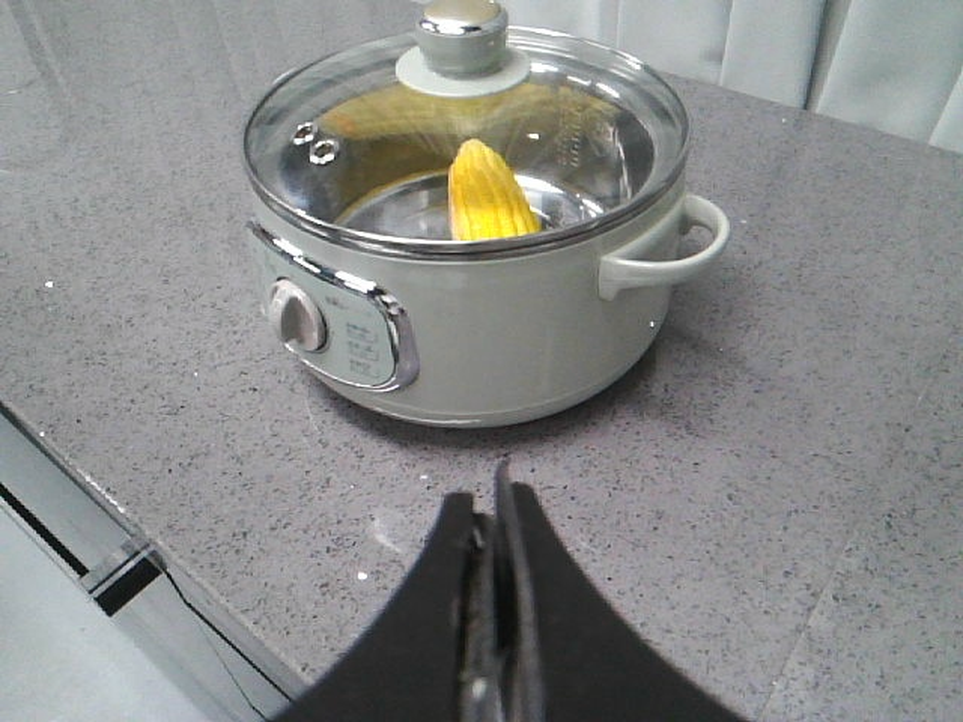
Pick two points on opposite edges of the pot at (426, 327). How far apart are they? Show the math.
Real size ≈ 24.0 cm
Edge pixels: (267, 318), (685, 116)
Apparent size = √((685 - 267)² + (318 - 116)²) = 464 px
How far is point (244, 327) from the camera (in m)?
0.494
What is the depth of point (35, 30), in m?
0.880
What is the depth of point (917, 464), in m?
0.400
